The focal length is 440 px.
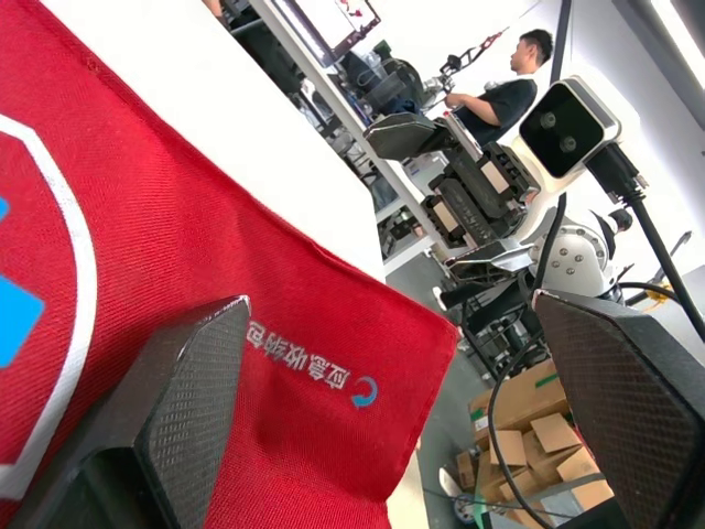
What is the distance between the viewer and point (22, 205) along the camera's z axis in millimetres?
81

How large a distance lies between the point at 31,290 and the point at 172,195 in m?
0.043

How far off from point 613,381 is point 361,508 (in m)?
0.071

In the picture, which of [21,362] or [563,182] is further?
[563,182]

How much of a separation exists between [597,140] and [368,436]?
0.180 meters

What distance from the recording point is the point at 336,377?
4.70 inches

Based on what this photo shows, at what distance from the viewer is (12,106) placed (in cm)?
8.9

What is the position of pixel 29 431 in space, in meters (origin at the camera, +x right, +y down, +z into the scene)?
(-0.053, 0.026, 0.068)

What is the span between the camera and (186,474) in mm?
66

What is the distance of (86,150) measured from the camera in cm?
9.7

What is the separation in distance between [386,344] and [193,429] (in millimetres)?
66

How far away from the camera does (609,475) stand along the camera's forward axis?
2.98 inches

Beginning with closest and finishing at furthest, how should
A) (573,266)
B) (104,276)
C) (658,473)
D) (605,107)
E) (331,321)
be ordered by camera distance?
(658,473) → (104,276) → (331,321) → (605,107) → (573,266)

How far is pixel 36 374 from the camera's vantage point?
72mm

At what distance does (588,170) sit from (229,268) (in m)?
0.192

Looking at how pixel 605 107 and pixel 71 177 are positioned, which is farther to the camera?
pixel 605 107

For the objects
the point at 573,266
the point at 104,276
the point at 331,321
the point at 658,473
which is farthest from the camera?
the point at 573,266

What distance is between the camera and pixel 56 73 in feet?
0.335

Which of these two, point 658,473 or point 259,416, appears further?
point 259,416

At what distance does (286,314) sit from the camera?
4.83 inches

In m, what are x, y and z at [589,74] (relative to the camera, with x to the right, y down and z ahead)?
(0.114, -0.095, 0.208)

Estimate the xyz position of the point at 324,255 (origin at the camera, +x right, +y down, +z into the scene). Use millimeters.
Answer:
(-10, -4, 130)

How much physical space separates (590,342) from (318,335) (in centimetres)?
7.0
